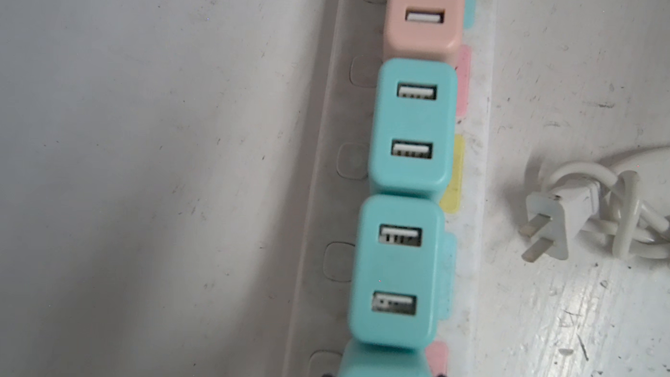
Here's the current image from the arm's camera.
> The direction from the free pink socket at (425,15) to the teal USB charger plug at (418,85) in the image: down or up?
Down
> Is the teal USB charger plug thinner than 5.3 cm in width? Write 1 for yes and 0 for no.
1
